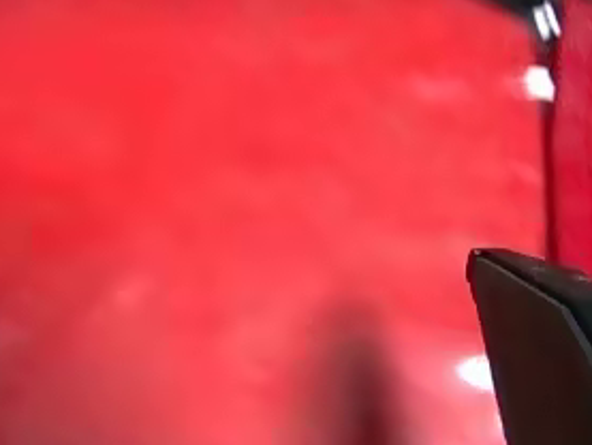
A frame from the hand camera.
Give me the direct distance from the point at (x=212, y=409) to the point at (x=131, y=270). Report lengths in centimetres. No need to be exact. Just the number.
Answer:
3
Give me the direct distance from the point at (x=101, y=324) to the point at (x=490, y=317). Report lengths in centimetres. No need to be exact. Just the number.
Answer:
7
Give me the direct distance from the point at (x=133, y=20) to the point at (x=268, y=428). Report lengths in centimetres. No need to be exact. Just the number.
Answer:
9
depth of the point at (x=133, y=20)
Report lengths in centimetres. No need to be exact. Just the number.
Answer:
18
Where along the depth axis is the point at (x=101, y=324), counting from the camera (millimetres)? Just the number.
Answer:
148
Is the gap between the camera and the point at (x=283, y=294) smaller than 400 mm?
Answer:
yes
